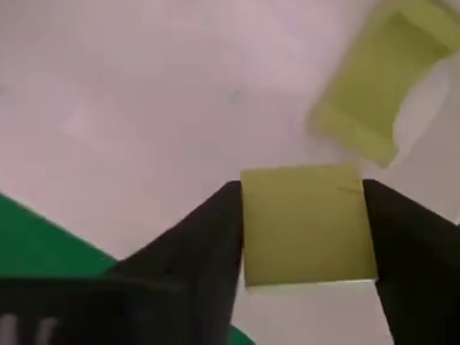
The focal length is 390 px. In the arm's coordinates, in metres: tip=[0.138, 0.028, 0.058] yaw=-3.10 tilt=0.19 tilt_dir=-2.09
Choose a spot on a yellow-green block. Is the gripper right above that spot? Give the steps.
Yellow-green block: pixel (309, 226)
Going straight down, the gripper lands at: (298, 196)
Gap right in the image ≈ 0.000 m
Gap up in the image ≈ -0.001 m
Image right, in the arm's axes = (cos(yaw), sin(yaw)) = (cos(-3.10), sin(-3.10)) = (-0.999, -0.042)
Image up, in the arm's axes = (-sin(yaw), cos(yaw)) = (0.042, -0.999)
Move = gap right × image right + gap up × image up = 0.000 × (-0.999, -0.042) + (-0.001) × (0.042, -0.999) = (0.000, 0.001) m
New position = tip + move = (0.138, 0.028) + (0.000, 0.001) = (0.138, 0.029) m
Length of the move = √(0.000² + 0.001²) = 0.001 m
Lined up (within 0.02 m)? 0.001 < 0.02, so yes
